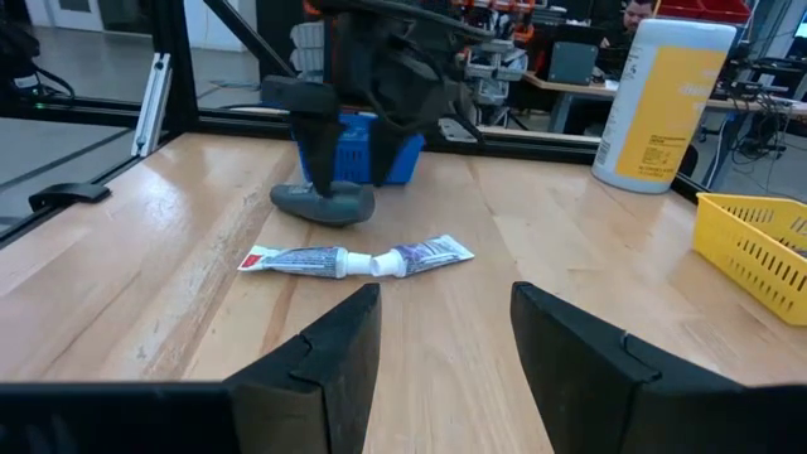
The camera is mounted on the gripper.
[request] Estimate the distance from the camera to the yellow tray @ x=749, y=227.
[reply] 0.364 metres.
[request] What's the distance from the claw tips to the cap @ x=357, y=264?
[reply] 0.226 metres.
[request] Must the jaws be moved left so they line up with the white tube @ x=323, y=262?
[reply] Yes.
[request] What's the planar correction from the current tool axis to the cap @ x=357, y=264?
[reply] Left by 0.048 metres, down by 0.086 metres.
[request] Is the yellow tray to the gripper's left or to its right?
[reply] Right.
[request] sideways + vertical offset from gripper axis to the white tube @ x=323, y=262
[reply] Left by 0.074 metres, down by 0.082 metres.
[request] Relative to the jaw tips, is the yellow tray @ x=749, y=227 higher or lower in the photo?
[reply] Higher.
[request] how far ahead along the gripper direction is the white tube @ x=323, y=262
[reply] 0.197 metres.
